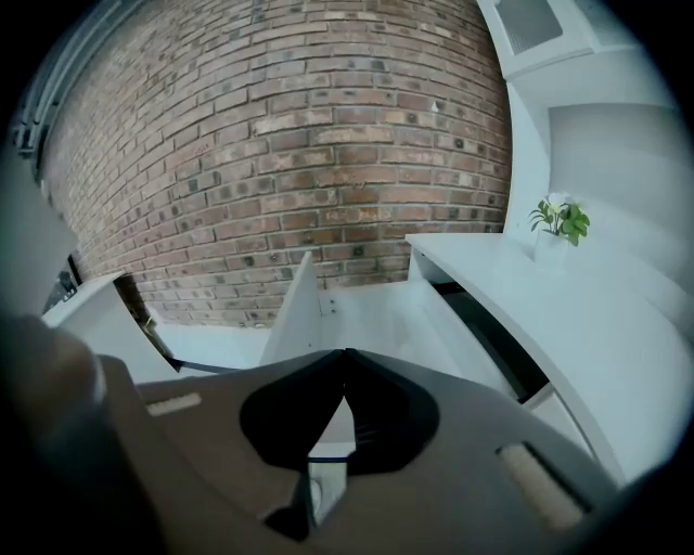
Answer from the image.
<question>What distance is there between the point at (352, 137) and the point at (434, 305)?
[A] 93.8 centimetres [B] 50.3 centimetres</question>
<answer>[B]</answer>
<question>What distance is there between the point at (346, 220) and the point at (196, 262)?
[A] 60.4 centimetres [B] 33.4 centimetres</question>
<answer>[A]</answer>
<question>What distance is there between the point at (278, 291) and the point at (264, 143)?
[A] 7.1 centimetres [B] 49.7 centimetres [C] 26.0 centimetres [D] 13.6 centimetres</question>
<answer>[B]</answer>
